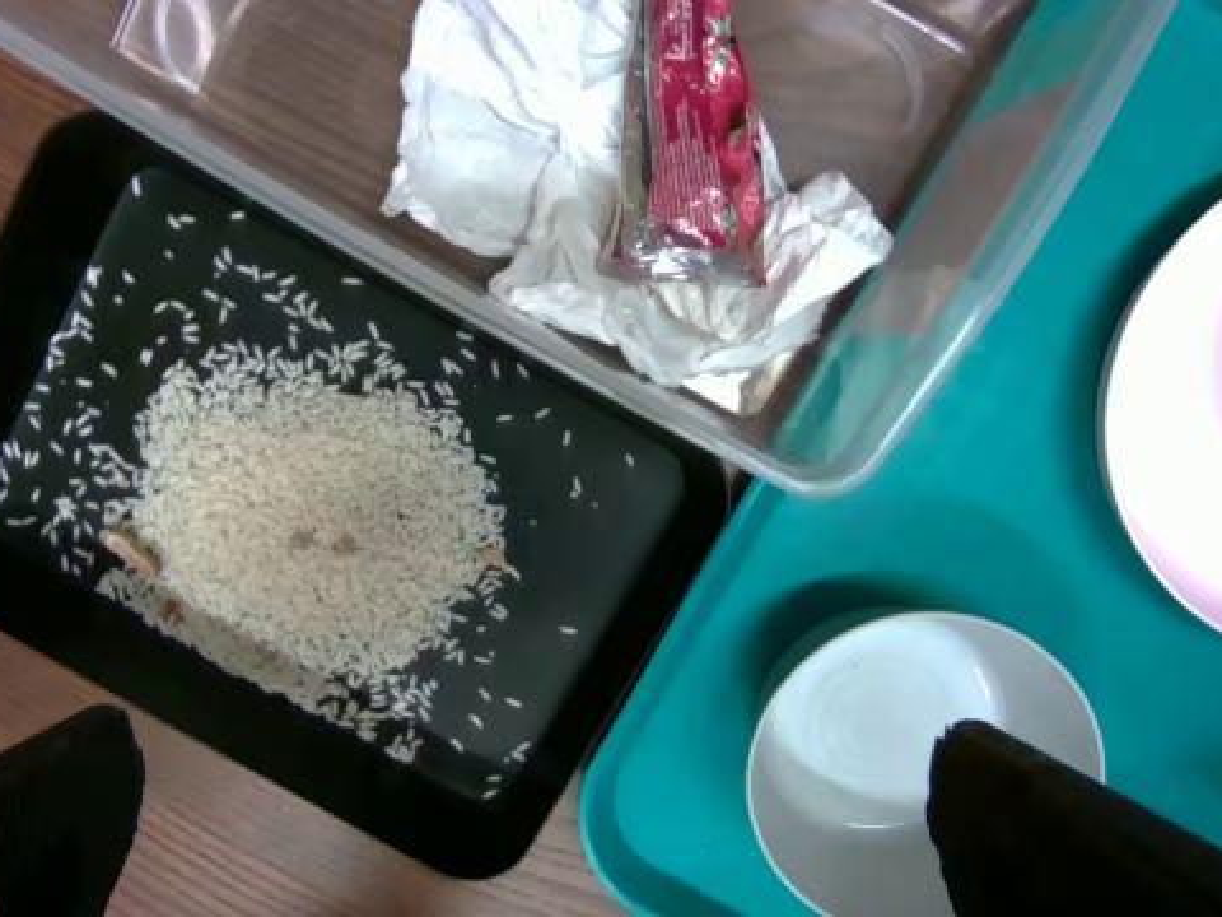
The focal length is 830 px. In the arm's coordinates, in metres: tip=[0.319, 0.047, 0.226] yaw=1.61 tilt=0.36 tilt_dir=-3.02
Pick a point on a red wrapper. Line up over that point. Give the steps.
Red wrapper: pixel (686, 233)
Where the gripper would land: (555, 491)
Offset right in the image: about 0.042 m
Offset up in the image: about 0.089 m
Image right, in the arm's axes = (cos(yaw), sin(yaw)) = (cos(1.61), sin(1.61)) = (-0.039, 0.999)
Image up, in the arm's axes = (-sin(yaw), cos(yaw)) = (-0.999, -0.039)
Move = offset right * image right + offset up * image up = 0.042 * (-0.039, 0.999) + 0.089 * (-0.999, -0.039) = (-0.091, 0.038) m
New position = tip + move = (0.319, 0.047) + (-0.091, 0.038) = (0.228, 0.085) m
Length of the move = sqrt((-0.091)^2 + 0.038^2) = 0.099 m
Already lined up (within 0.02 m)? 0.099 >= 0.02, so no
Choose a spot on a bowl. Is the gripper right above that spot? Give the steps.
Bowl: pixel (925, 671)
Where the gripper would land: (555, 491)
Offset right in the image: about 0.146 m
Offset up in the image: about -0.069 m
Image right, in the arm's axes = (cos(yaw), sin(yaw)) = (cos(1.61), sin(1.61)) = (-0.039, 0.999)
Image up, in the arm's axes = (-sin(yaw), cos(yaw)) = (-0.999, -0.039)
Move = offset right * image right + offset up * image up = 0.146 * (-0.039, 0.999) + (-0.069) * (-0.999, -0.039) = (0.063, 0.149) m
New position = tip + move = (0.319, 0.047) + (0.063, 0.149) = (0.382, 0.196) m
Length of the move = sqrt(0.063^2 + 0.149^2) = 0.162 m
Lined up (within 0.02 m)? 0.162 >= 0.02, so no
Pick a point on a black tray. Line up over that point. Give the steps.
Black tray: pixel (467, 836)
Where the gripper would land: (555, 491)
Offset right in the image: about -0.033 m
Offset up in the image: about -0.136 m
Image right, in the arm's axes = (cos(yaw), sin(yaw)) = (cos(1.61), sin(1.61)) = (-0.039, 0.999)
Image up, in the arm's axes = (-sin(yaw), cos(yaw)) = (-0.999, -0.039)
Move = offset right * image right + offset up * image up = -0.033 * (-0.039, 0.999) + (-0.136) * (-0.999, -0.039) = (0.137, -0.028) m
New position = tip + move = (0.319, 0.047) + (0.137, -0.028) = (0.456, 0.019) m
Length of the move = sqrt(0.137^2 + (-0.028)^2) = 0.140 m
Already lined up (within 0.02 m)? 0.140 >= 0.02, so no
